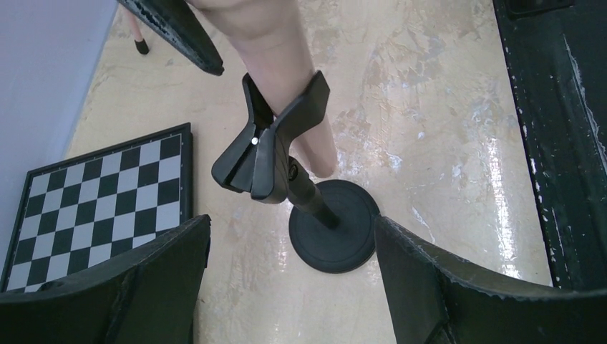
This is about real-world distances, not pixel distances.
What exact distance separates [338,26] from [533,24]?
258 mm

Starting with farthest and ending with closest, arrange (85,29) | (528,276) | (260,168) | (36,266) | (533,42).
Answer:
(85,29)
(36,266)
(533,42)
(528,276)
(260,168)

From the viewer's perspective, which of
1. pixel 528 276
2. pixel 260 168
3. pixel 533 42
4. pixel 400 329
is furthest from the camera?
pixel 533 42

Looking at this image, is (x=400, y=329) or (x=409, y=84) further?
(x=409, y=84)

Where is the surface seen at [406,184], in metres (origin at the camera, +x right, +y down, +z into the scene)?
(0.116, 0.012, 0.363)

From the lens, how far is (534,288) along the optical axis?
0.225 feet

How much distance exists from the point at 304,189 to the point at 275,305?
185 millimetres

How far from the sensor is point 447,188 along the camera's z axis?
13.72 inches

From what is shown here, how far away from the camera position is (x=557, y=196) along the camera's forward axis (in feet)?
1.03

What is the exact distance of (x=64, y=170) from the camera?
49.6 centimetres

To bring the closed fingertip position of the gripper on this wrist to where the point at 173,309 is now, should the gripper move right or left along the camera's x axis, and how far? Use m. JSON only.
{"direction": "left", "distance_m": 0.039}

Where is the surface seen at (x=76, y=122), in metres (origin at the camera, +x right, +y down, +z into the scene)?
(-0.431, -0.097, 0.564)

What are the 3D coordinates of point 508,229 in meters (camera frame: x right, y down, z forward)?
(0.209, 0.057, 0.318)

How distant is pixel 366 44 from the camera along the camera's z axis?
44.9 cm

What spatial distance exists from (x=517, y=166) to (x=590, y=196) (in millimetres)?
68

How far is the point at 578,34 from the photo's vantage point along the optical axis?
36.2cm

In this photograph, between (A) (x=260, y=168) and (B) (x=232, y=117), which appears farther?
(B) (x=232, y=117)

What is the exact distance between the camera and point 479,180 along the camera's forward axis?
1.122 feet

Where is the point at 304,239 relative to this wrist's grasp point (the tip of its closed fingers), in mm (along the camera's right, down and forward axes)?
(3, 53, 217)

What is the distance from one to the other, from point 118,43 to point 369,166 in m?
0.57

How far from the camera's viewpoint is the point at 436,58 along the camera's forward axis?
0.41 m

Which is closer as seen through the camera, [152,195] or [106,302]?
[106,302]

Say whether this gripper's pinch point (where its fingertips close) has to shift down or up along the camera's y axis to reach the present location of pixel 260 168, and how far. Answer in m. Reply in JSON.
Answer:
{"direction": "up", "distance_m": 0.027}

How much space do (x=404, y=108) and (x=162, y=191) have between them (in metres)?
0.35

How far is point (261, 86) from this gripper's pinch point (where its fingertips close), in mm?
77

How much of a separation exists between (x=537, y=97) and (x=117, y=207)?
0.57 meters

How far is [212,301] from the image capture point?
0.38 m
